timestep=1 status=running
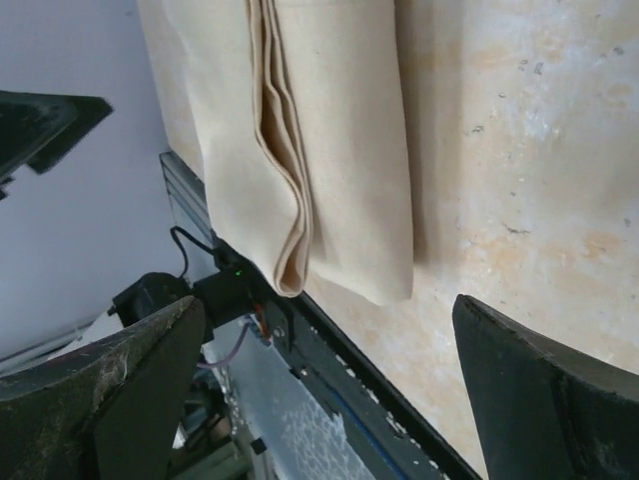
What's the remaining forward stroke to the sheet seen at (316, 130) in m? 0.096
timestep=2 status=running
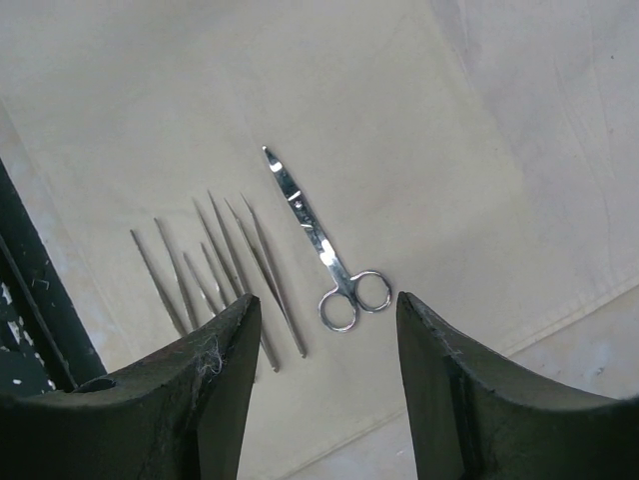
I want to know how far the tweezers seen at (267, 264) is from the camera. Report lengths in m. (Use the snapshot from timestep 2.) 0.298
